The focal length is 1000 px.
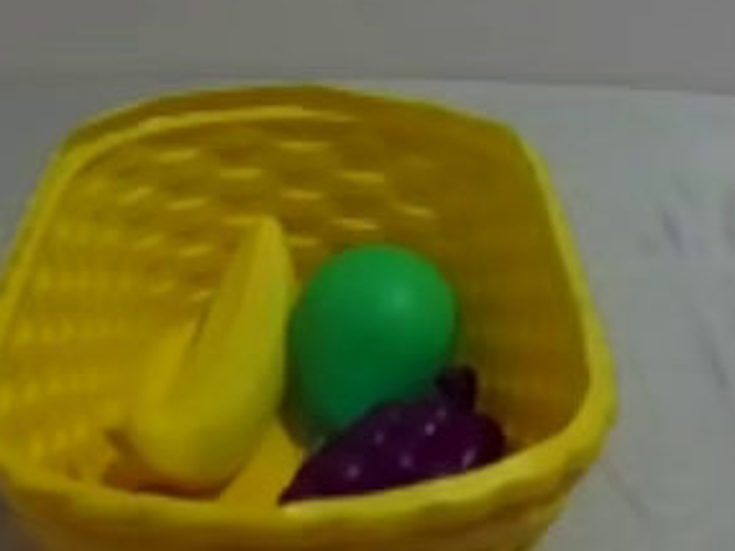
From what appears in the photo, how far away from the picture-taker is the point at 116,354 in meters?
0.40

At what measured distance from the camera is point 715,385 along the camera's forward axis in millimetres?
439

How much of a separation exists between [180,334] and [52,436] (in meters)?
0.11

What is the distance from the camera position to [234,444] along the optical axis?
37.5 centimetres

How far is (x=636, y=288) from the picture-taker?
0.50 m

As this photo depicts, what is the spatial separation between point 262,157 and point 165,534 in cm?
22.6

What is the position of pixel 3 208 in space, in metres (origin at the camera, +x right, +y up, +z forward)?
(-0.217, 0.042, 0.566)

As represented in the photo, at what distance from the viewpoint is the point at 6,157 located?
0.62m

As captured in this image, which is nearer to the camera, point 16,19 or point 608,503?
point 608,503

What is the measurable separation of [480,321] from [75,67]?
17.87 inches

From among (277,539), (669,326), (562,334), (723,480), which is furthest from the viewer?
(669,326)

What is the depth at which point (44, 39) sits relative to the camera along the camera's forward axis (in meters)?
0.70

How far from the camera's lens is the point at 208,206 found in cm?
43.1

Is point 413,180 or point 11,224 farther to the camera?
point 11,224

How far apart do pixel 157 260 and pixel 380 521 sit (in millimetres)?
226

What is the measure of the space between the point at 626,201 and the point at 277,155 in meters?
0.24

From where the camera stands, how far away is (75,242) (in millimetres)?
377

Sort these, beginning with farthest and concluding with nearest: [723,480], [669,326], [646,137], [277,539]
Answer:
[646,137] > [669,326] > [723,480] > [277,539]

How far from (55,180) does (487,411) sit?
18.7 cm

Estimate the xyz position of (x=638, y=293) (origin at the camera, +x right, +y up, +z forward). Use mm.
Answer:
(140, -8, 500)

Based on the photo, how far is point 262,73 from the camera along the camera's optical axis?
718 millimetres

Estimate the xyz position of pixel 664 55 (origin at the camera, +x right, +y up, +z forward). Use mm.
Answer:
(221, 166, 704)

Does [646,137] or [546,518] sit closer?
[546,518]
